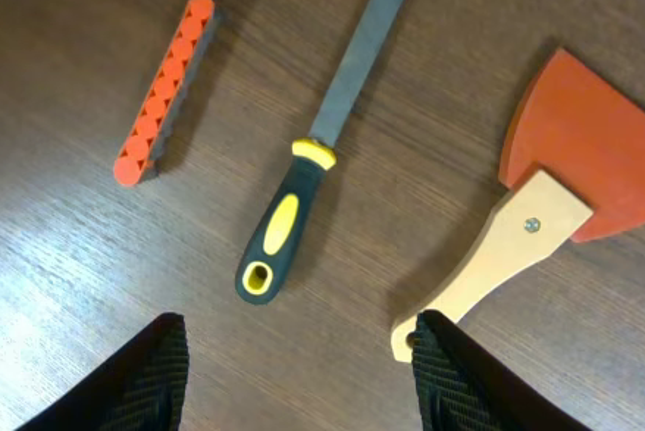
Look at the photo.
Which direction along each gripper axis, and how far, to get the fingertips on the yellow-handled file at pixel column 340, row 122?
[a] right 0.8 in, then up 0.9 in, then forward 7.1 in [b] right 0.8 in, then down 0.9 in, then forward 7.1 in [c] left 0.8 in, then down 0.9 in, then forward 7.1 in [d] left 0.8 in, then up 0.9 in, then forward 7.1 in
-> b
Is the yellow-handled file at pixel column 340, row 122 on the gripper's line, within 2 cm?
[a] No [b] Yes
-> a
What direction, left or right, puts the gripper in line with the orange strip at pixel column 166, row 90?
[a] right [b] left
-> b
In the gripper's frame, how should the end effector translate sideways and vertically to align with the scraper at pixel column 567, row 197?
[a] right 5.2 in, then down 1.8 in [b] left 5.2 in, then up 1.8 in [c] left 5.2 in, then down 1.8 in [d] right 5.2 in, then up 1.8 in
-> a
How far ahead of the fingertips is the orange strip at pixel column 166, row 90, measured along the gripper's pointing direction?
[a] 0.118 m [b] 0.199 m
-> b
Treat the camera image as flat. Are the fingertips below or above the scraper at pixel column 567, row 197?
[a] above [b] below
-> b
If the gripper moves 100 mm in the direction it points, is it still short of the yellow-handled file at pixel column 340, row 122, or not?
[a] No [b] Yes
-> b
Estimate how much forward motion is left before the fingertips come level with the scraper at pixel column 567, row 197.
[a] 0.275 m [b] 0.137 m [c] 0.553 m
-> b
